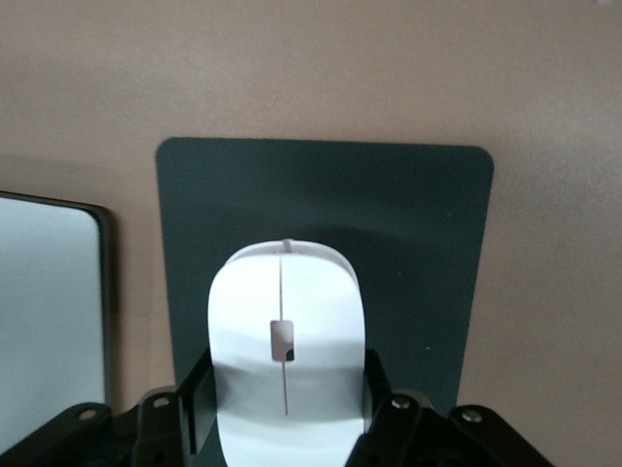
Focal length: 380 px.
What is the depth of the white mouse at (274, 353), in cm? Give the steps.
Real size ≈ 5.5 cm
Opposite edges: (211, 353), (363, 353)
Apparent size = 363 − 211 = 152 px
Depth = focal length × real size / apparent size = 380 × 5.5 / 152 = 13.8 cm
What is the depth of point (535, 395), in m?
0.213
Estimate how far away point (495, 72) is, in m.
0.170
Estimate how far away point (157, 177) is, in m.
0.190
